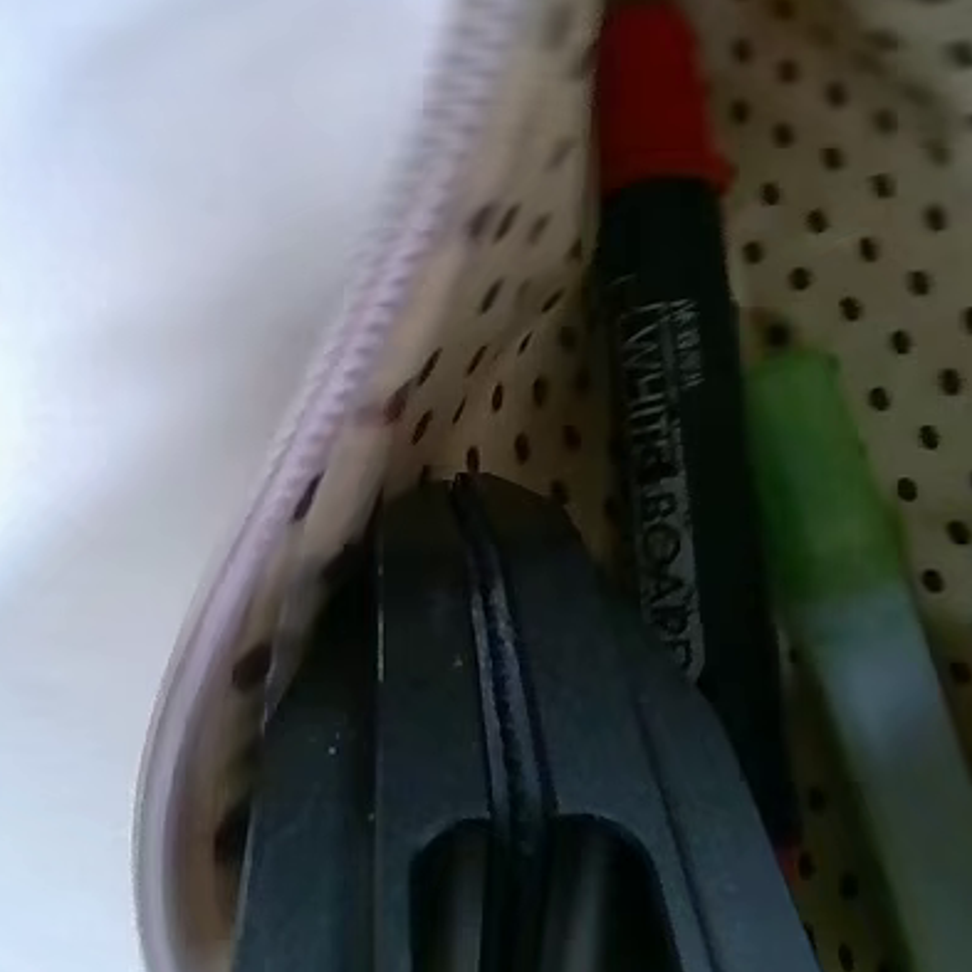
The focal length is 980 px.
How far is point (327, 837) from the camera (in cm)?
5.8
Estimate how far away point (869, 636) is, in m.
0.12
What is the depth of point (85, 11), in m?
0.18
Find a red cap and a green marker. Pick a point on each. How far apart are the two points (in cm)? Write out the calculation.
Red cap: pixel (651, 110), depth ≈ 12.0 cm
Green marker: pixel (844, 597), depth ≈ 11.8 cm
Offset in the image plane ≈ 6.4 cm
Depth offset = 12.0 - 11.8 = 0.2 cm
Distance = √(offset in the image plane² + depth offset²) = √(6.4² + 0.2²) = 6.4 cm
